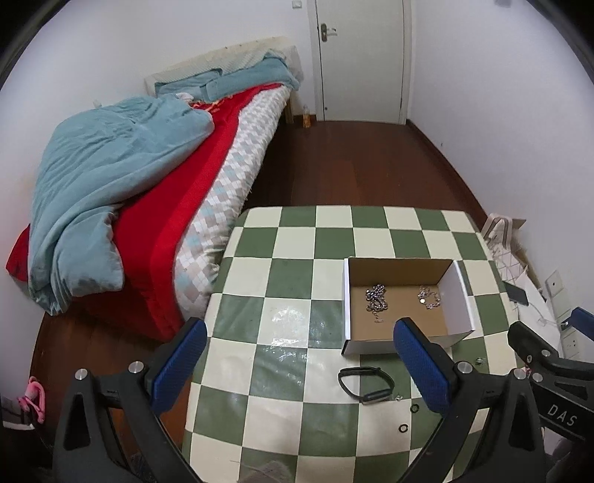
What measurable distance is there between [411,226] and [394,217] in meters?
0.042

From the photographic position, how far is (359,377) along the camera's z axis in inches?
10.54

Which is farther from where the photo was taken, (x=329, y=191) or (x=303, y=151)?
(x=303, y=151)

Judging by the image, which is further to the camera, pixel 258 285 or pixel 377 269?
pixel 258 285

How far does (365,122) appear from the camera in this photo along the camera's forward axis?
6.438ft

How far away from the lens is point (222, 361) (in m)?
0.295

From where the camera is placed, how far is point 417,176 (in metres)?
1.302

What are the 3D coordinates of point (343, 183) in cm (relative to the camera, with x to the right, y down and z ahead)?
(26.0, -39.9, 127.1)

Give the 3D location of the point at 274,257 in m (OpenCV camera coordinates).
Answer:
(-0.043, 0.009, 0.410)

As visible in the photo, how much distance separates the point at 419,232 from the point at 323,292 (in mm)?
243

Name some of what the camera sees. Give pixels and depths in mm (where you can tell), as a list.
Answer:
- bed (178, 193): 496 mm
- white door (362, 59)
- black wristband (363, 384): 261 mm
- open cardboard box (459, 297): 264 mm
- silver chain (375, 297)
- silver bracelet (428, 295)

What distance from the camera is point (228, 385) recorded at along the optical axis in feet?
0.891

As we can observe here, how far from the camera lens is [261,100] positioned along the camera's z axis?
3.566ft

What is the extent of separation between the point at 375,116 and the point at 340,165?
3.452 feet

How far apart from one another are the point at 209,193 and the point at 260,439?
1.729 feet

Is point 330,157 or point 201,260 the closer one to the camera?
point 201,260

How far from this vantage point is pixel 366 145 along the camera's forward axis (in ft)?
5.232

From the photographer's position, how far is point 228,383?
27.3cm
